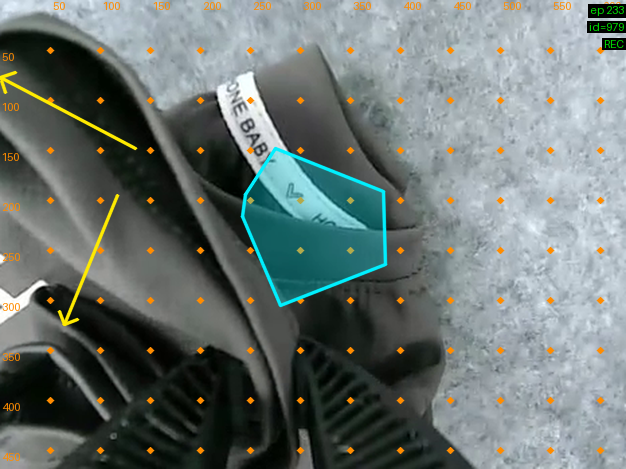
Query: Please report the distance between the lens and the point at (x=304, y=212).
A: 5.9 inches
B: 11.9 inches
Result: A
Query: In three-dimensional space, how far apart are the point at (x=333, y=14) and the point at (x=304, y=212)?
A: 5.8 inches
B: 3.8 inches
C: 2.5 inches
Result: C
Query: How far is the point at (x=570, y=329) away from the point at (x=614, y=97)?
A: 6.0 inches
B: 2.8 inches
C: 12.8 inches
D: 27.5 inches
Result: B
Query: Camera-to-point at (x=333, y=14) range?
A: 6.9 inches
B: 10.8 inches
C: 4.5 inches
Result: A
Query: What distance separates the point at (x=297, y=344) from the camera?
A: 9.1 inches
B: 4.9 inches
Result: B
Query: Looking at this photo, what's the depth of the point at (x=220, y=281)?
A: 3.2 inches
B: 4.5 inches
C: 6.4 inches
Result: B
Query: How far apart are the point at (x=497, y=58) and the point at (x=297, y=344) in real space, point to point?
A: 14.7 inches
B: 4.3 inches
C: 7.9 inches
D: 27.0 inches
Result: B
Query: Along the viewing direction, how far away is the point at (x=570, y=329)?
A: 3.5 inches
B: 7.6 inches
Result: B
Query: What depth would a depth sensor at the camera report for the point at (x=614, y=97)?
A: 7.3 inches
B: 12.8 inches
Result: A
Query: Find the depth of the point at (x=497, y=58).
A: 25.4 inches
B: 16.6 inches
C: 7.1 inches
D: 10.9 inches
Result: C
